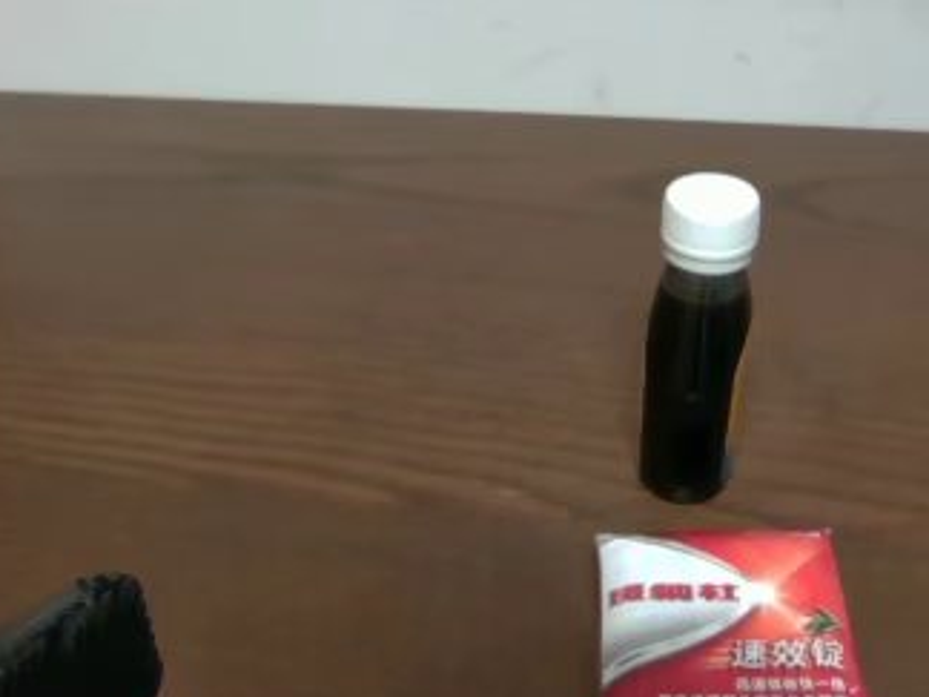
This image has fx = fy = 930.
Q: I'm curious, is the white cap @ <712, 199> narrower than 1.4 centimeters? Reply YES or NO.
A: NO
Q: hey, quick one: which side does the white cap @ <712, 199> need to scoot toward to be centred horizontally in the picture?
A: Left
